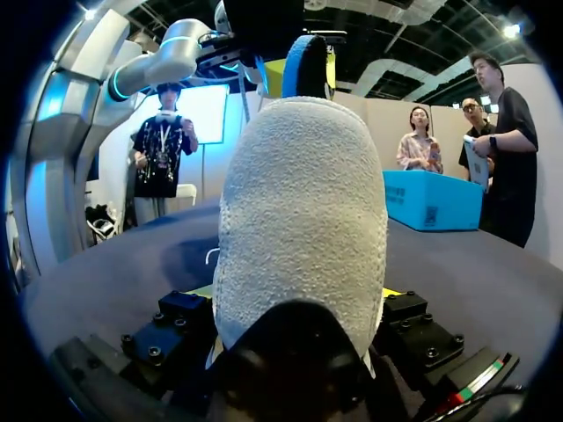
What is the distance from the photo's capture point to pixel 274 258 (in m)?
0.053

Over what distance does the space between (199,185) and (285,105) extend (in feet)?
6.200

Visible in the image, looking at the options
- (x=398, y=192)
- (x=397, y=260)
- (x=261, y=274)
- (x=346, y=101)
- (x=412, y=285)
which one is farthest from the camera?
(x=346, y=101)

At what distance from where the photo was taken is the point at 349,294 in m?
0.052

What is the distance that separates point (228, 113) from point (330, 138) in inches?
80.37

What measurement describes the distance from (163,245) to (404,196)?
538 millimetres

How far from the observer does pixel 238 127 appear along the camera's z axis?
1.728 m

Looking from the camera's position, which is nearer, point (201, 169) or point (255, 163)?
point (255, 163)

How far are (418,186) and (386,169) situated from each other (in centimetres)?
161.1

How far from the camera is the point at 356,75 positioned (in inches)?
142.38

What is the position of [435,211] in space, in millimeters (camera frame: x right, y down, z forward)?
(343, -12, 352)

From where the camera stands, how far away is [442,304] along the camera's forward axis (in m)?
0.119

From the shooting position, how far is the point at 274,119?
0.062 metres

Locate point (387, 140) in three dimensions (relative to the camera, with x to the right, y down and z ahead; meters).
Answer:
(1.009, -0.820, 1.693)

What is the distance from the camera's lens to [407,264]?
0.690ft

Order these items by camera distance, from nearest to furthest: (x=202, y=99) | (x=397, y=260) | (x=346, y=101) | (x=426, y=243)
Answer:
(x=397, y=260) < (x=426, y=243) < (x=202, y=99) < (x=346, y=101)

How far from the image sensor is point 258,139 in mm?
62

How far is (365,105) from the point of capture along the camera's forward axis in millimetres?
1736

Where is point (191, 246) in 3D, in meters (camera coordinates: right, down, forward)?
(-0.151, 0.045, 0.241)

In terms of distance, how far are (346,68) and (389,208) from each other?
15.915 ft

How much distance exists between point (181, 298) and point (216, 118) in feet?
6.310

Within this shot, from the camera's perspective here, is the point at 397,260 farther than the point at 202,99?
No

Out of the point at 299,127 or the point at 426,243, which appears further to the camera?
the point at 426,243
